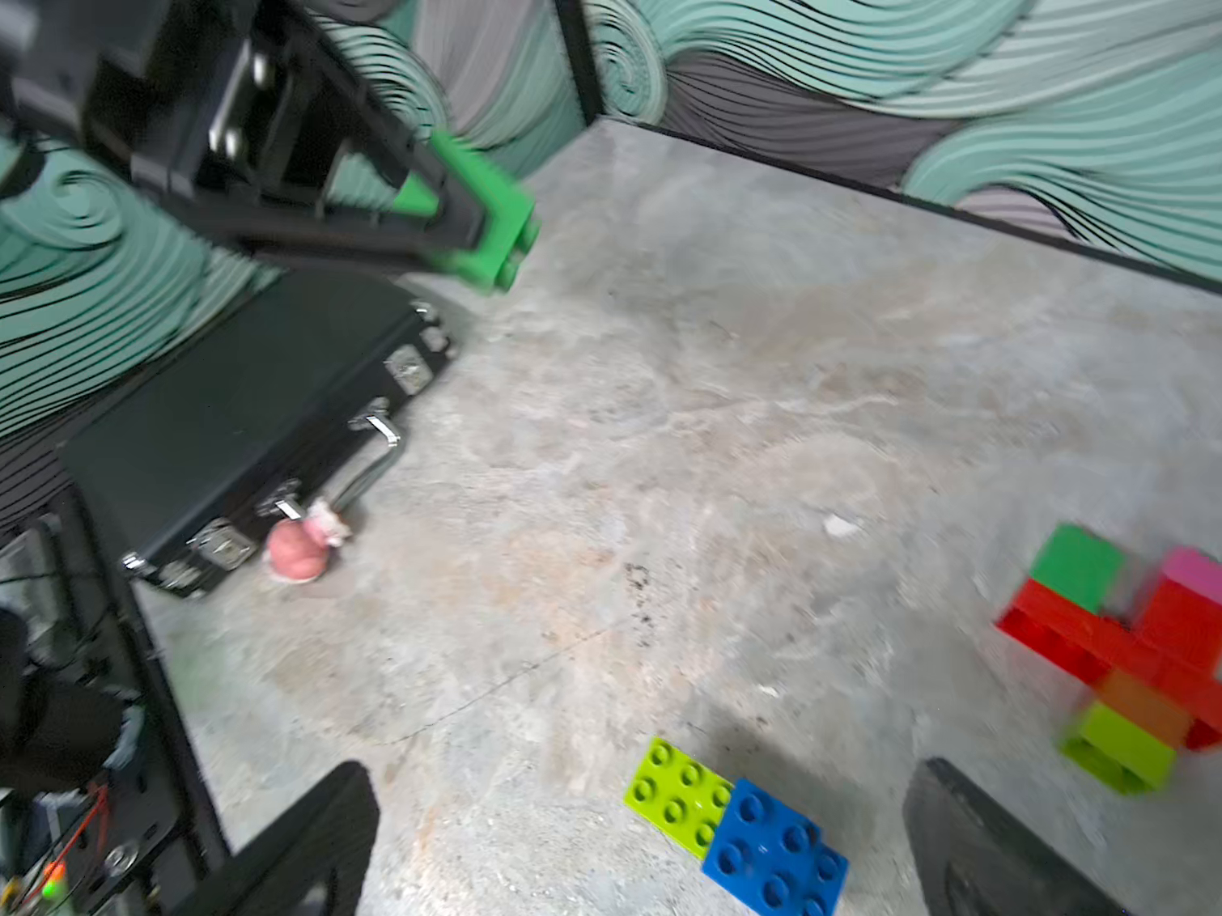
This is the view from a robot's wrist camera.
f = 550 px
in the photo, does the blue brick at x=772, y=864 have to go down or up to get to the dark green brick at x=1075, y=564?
up
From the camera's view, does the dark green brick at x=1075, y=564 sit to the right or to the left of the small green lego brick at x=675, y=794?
right
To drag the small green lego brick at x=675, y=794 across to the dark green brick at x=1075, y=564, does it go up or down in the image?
up
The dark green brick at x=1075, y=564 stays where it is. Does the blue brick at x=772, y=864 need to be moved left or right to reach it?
right
